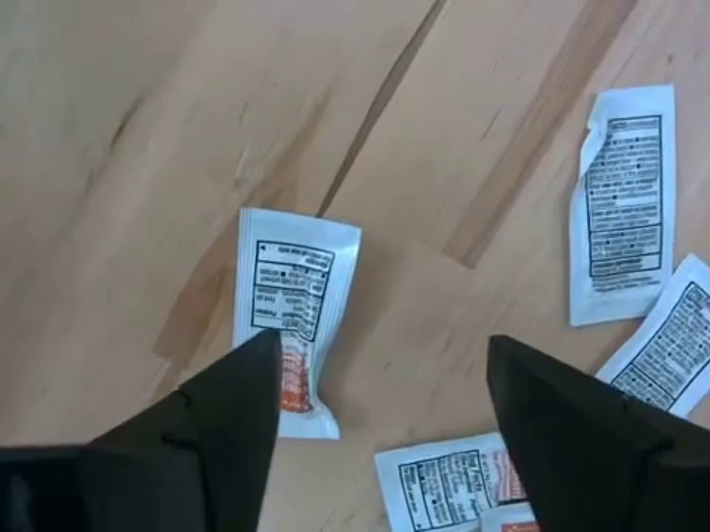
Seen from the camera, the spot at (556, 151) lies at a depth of 13.1 cm.
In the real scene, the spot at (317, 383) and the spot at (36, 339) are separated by 7.8 cm, point to point.
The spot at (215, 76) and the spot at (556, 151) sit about 9.2 cm from each other.
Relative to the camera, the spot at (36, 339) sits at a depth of 12.8 cm.
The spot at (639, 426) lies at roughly 6.6 cm from the camera.
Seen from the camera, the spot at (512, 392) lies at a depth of 9.1 cm.
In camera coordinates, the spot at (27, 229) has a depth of 12.4 cm.
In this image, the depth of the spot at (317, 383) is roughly 13.6 cm.
